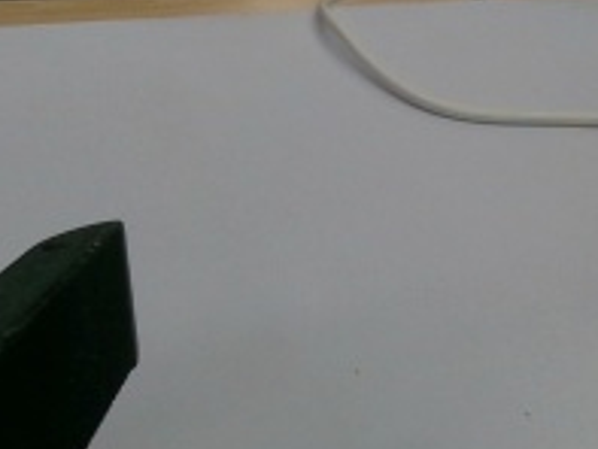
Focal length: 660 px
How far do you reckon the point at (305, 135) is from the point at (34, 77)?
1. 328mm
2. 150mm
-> 2. 150mm
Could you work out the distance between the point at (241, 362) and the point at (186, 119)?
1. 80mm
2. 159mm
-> 2. 159mm
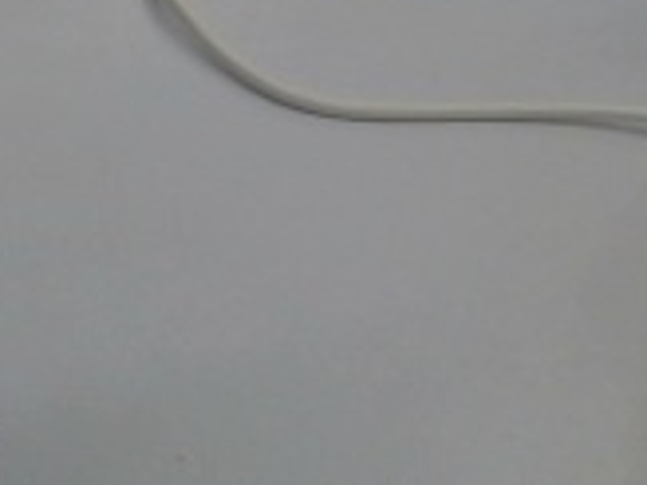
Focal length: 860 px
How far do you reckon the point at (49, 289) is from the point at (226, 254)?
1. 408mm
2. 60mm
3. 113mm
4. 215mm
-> 2. 60mm
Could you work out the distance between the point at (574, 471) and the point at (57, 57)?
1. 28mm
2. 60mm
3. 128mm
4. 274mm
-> 4. 274mm
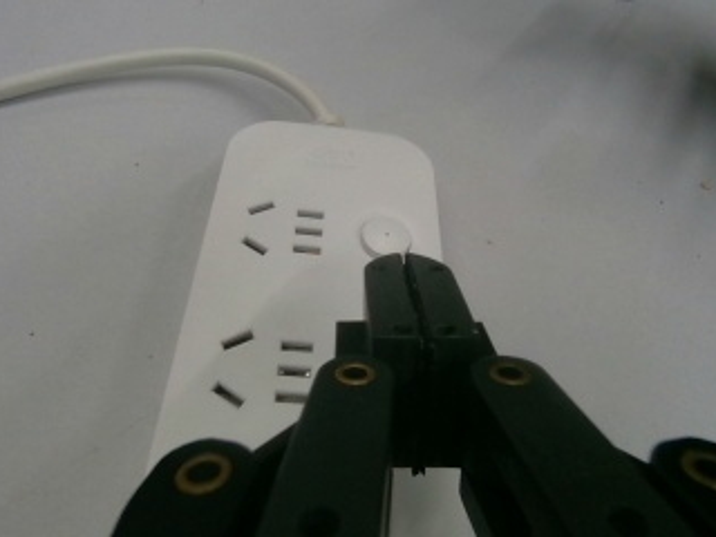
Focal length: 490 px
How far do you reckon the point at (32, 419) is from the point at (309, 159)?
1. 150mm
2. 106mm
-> 2. 106mm
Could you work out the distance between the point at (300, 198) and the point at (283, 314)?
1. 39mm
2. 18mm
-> 1. 39mm
